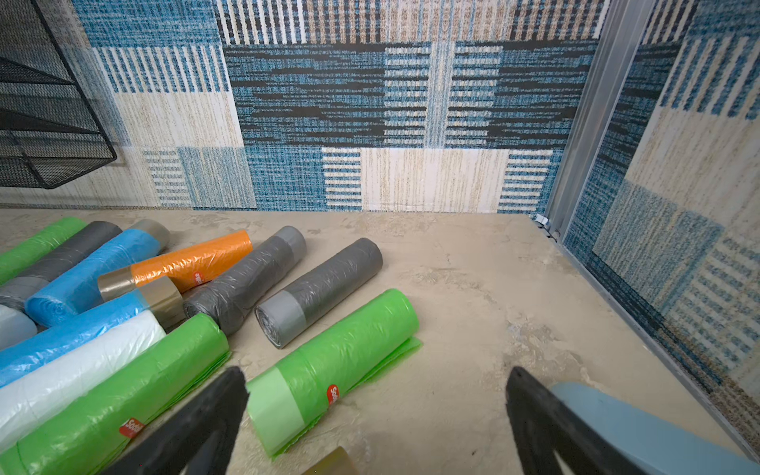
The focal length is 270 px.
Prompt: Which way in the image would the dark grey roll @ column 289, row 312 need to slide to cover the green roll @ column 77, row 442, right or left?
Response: left

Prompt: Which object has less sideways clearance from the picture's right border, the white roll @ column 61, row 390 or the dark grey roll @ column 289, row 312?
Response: the dark grey roll

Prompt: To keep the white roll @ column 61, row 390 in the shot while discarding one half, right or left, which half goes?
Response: right

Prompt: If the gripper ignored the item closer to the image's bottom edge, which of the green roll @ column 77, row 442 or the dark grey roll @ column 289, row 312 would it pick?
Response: the dark grey roll

